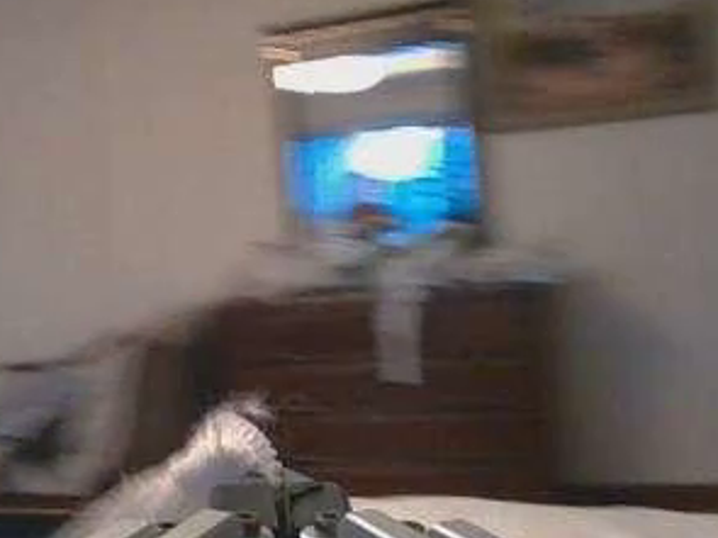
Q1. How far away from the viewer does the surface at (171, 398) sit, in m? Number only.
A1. 3.41

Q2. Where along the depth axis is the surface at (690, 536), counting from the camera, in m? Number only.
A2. 1.53

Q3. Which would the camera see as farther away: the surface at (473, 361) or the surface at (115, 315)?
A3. surface at (115, 315)

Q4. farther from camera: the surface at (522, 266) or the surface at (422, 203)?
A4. surface at (422, 203)

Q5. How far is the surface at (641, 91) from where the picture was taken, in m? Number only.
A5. 3.44

